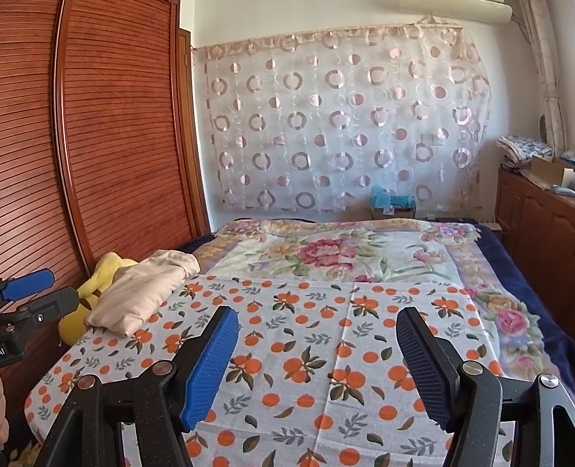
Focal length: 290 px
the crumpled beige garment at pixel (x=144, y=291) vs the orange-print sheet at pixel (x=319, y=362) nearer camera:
The orange-print sheet
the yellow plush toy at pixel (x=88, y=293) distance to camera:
65 cm
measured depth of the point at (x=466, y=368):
7 cm
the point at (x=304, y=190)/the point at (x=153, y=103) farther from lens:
The point at (x=304, y=190)
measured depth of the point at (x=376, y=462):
19 cm
